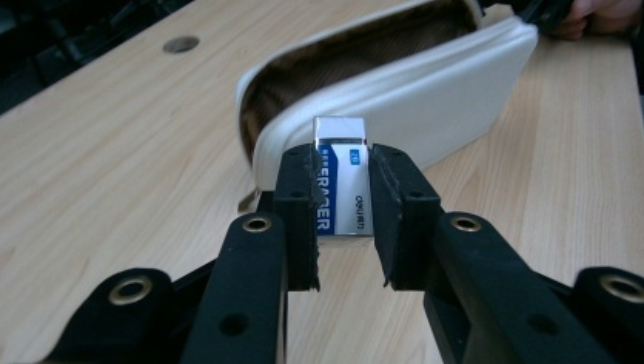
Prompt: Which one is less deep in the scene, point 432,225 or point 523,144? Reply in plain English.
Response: Point 432,225, by the look of it.

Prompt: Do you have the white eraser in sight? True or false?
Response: true

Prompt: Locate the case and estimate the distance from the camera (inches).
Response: 425,96, 7.9 inches

